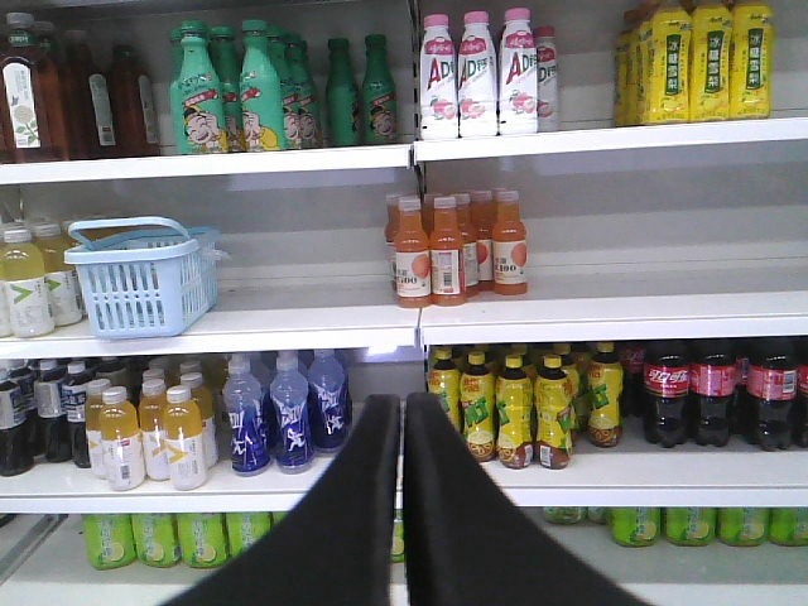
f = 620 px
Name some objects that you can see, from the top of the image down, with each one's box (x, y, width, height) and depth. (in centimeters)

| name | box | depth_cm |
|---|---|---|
| pale yellow juice bottle | [730, 0, 44, 119] | 96.4 |
| white pink bottle | [499, 8, 39, 127] | 100.6 |
| white pink bottle | [458, 11, 39, 127] | 101.5 |
| white pink bottle | [420, 14, 38, 126] | 101.4 |
| green glass bottle | [240, 20, 47, 132] | 98.9 |
| green glass bottle | [210, 25, 35, 127] | 103.7 |
| green glass bottle | [362, 34, 36, 111] | 121.0 |
| green glass bottle | [326, 38, 35, 108] | 121.8 |
| orange juice bottle | [492, 191, 36, 104] | 116.8 |
| orange juice bottle | [394, 196, 38, 112] | 111.0 |
| orange juice bottle | [429, 196, 38, 110] | 111.1 |
| light blue plastic basket | [64, 217, 156, 121] | 101.8 |
| dark cola bottle | [644, 340, 45, 108] | 115.6 |
| blue bottle | [308, 348, 40, 104] | 123.6 |
| blue bottle | [270, 351, 43, 122] | 115.0 |
| blue bottle | [222, 354, 48, 122] | 116.9 |
| green can | [718, 508, 52, 39] | 126.6 |
| green can | [178, 513, 51, 55] | 129.8 |
| green can | [82, 514, 54, 57] | 131.3 |
| green can | [131, 514, 50, 54] | 130.7 |

